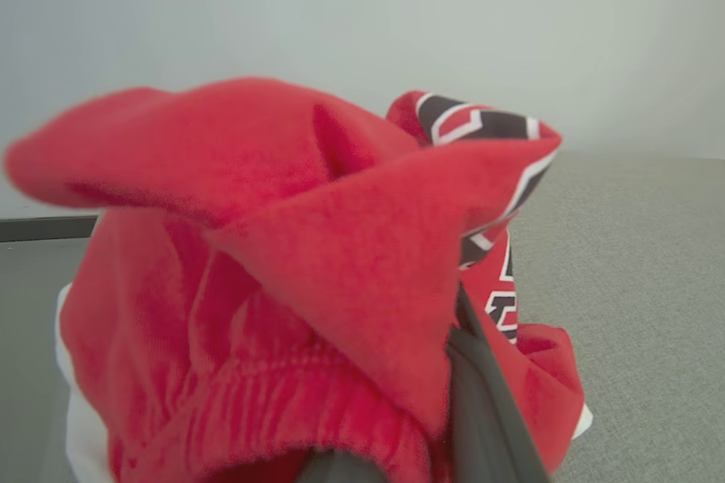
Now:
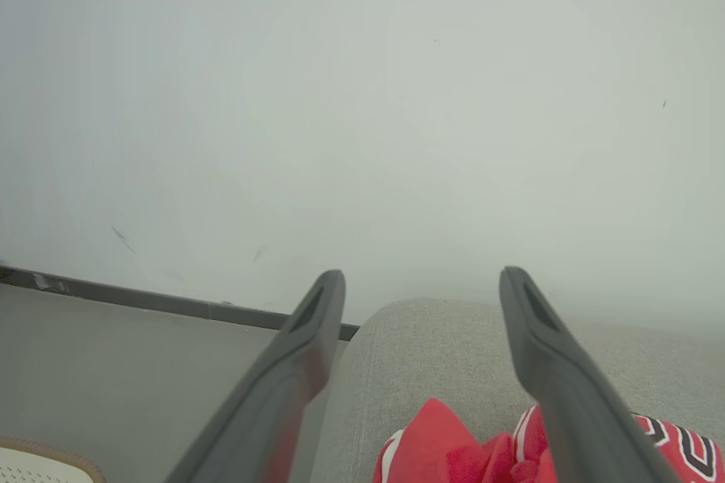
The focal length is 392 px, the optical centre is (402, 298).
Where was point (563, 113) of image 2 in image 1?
out of view
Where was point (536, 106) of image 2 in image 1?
out of view
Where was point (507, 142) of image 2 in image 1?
out of view
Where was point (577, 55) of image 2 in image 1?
out of view
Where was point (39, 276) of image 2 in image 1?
out of view
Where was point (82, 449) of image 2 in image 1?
out of view
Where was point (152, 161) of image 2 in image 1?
out of view
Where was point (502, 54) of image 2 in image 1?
out of view
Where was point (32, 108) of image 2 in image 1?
out of view
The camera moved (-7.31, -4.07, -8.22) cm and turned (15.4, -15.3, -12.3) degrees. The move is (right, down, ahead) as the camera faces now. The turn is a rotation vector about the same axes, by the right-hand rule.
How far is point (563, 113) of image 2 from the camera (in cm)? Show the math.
Same point in image 1: out of view, so can't triangulate
Depth ≈ 61.9 cm
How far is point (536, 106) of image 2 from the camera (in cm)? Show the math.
Same point in image 1: out of view, so can't triangulate
Depth ≈ 61.5 cm
